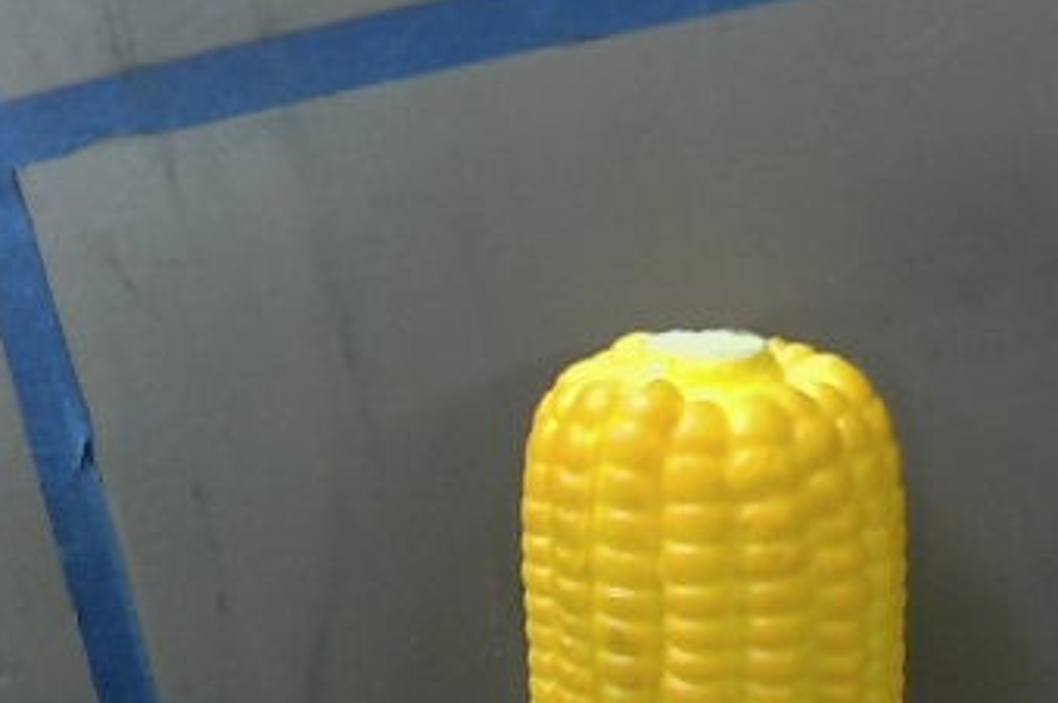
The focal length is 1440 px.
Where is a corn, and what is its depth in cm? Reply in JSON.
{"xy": [711, 493], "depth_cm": 16.7}
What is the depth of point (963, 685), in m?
0.217
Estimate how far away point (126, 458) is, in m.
0.226
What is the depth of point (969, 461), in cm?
21.1
